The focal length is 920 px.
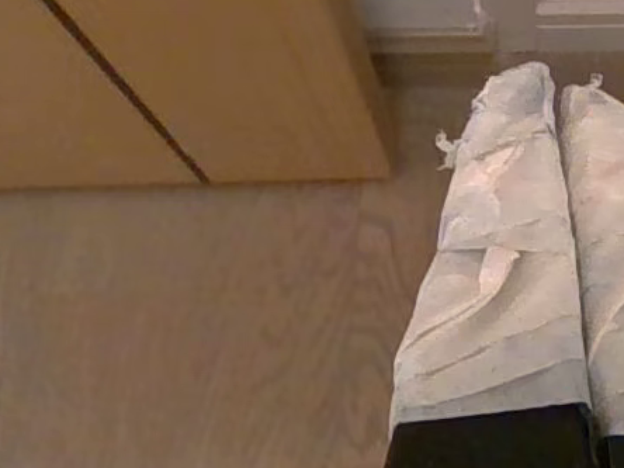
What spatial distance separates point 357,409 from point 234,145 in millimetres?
228

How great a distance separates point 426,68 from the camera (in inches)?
31.67

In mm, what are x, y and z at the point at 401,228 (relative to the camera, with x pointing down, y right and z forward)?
(-5, 77, 774)

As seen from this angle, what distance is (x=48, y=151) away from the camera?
0.758 metres

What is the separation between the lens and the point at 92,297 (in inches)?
32.29

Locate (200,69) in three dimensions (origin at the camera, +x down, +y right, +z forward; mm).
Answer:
(-110, -72, 616)

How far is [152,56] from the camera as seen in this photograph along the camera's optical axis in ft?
1.982

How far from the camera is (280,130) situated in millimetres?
700

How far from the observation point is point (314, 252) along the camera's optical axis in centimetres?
78.7

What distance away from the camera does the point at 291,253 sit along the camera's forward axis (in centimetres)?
79.0

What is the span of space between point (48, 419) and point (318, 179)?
0.288 metres

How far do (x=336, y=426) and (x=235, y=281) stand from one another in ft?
0.492

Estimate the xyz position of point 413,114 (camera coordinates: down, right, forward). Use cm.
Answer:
(-10.7, 9.2, 80.9)

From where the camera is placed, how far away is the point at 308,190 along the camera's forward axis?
805 mm

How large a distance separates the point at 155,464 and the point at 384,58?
1.249 ft

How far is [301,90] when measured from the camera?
63.8cm
